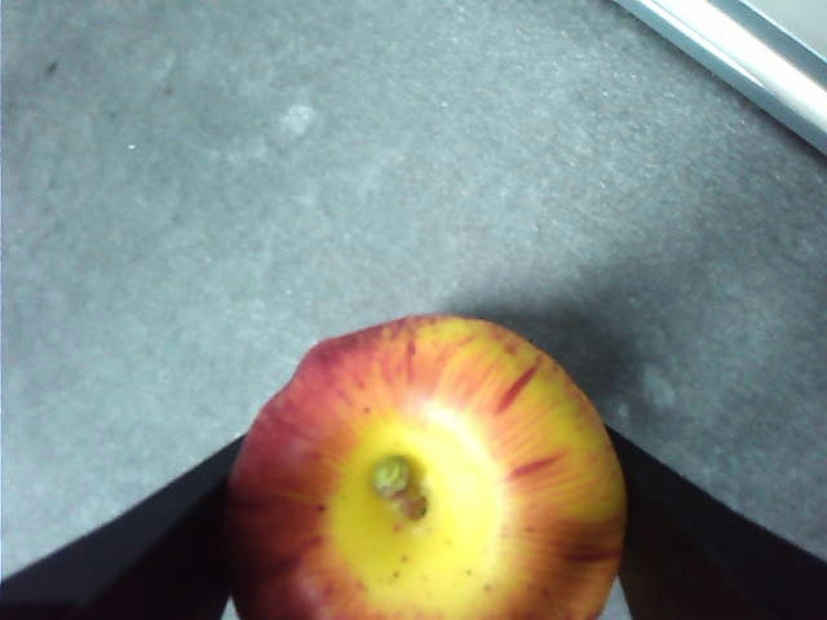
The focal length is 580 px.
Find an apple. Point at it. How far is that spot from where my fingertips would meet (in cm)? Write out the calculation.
Where the fingertips would meet: at (428, 447), depth ≈ 12.3 cm
Apple: at (429, 474), depth ≈ 8.6 cm
Ahead = object depth − fingertip depth = 8.6 − 12.3 = -3.7 cm
Right of the fingertips ≈ 0.0 cm
Down from the fingertips ≈ -0.5 cm
Distance = √(ahead² + right² + down²) = √((-3.7)² + 0.0² + (-0.5)²) = 3.7 cm
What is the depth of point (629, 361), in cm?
14.0
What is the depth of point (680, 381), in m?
0.14
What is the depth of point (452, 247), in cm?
14.9
